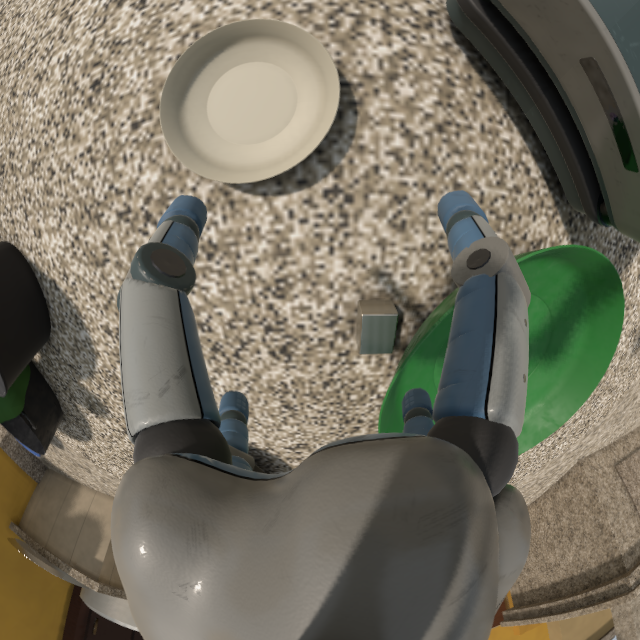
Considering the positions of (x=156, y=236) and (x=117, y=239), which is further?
(x=117, y=239)

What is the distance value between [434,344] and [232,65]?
57.2 cm

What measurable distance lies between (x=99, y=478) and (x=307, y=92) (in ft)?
6.242

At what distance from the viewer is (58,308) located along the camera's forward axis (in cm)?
46.8

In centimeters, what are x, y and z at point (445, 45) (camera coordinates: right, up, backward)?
(18.5, 40.6, -23.4)

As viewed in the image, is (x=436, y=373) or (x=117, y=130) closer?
(x=117, y=130)

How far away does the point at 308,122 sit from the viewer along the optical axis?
30.5cm

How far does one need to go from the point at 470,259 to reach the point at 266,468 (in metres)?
0.874

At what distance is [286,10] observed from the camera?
0.213 metres

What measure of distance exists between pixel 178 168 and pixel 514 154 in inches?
21.10

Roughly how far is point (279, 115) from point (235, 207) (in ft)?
0.498

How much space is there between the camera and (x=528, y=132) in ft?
0.957

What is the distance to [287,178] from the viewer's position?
36.0 cm

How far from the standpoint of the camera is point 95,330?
0.500 metres

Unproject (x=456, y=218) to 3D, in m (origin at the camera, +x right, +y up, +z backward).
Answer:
(0.055, 0.041, -0.097)

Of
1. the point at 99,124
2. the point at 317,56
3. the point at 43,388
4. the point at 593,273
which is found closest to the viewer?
the point at 317,56

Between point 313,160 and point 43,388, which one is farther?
point 43,388

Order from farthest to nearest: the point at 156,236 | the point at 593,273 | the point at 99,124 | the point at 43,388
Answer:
1. the point at 43,388
2. the point at 593,273
3. the point at 99,124
4. the point at 156,236

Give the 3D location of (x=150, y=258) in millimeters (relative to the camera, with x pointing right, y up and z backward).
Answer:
(-49, 18, -68)

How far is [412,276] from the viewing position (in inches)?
17.30

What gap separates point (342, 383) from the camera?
56.6 cm

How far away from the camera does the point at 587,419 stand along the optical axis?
751mm

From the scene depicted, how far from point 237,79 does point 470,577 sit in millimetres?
461
